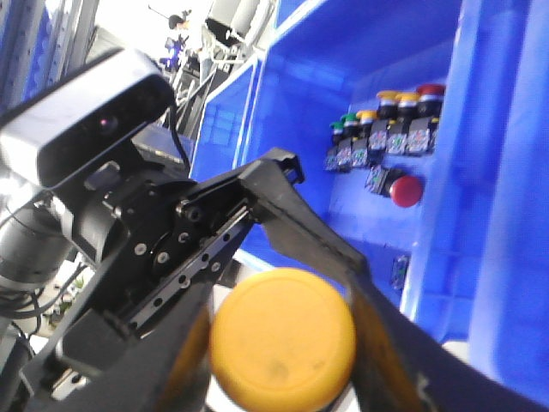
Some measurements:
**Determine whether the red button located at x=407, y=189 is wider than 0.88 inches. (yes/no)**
Yes

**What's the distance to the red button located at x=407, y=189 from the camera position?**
19.3 inches

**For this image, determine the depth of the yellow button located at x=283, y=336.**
4.1 inches

